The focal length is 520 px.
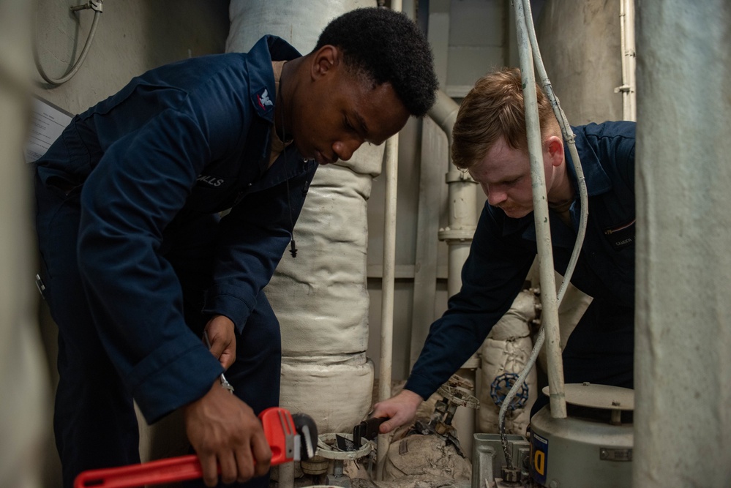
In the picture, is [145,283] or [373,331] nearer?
[145,283]

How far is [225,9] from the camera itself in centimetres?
214

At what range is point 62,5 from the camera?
3.78ft

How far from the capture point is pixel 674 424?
1.50 ft

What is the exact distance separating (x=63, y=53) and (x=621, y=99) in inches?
63.5

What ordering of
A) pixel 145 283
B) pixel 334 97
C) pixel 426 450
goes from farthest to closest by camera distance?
pixel 426 450
pixel 334 97
pixel 145 283

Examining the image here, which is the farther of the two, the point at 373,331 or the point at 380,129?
the point at 373,331

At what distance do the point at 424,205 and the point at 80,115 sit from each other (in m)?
1.56

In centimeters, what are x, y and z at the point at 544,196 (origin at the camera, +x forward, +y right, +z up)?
(75, 26, 7)

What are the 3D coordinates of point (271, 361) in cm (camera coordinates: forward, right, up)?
(116, -21, -26)

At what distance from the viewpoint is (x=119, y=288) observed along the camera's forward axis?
0.67 metres

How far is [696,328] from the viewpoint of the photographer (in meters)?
0.46

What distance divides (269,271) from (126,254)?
1.78 feet

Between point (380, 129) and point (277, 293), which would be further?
point (277, 293)

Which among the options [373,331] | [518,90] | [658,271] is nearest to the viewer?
[658,271]

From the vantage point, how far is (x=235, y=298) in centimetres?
106

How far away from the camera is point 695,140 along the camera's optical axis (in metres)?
0.46

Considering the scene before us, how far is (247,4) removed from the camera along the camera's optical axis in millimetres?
1584

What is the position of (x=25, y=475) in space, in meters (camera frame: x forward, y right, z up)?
(0.27, -0.18, -0.12)

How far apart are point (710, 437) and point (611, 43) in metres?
1.63

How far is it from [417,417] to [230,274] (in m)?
1.21

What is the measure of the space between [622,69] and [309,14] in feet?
3.37

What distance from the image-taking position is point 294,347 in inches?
57.2
